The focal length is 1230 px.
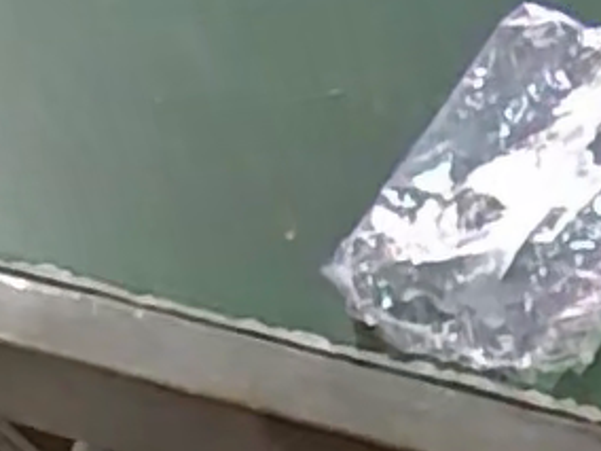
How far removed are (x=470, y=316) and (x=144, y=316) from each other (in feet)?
0.629

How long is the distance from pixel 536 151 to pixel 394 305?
14.3 centimetres

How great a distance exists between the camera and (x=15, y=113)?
1.157 meters

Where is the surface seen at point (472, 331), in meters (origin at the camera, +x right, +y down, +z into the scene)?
(0.100, 0.062, 0.735)

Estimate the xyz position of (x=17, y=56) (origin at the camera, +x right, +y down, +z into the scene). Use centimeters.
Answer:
(-27.1, -16.3, 115.5)

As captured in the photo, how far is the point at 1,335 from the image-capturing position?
71.6 centimetres

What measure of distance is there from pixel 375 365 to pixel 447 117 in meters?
0.171

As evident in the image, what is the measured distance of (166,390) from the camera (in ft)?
2.307

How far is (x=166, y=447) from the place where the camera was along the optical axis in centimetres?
77.3

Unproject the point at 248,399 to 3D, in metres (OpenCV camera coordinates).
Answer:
(-0.030, 0.098, 0.695)

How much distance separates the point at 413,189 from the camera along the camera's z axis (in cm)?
76.1

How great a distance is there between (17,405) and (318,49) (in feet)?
1.533

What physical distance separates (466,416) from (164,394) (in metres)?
0.172

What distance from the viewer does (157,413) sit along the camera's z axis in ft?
2.404

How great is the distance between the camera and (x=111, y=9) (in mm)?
1154

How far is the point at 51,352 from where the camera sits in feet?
2.347

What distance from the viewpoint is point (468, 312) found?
0.733m
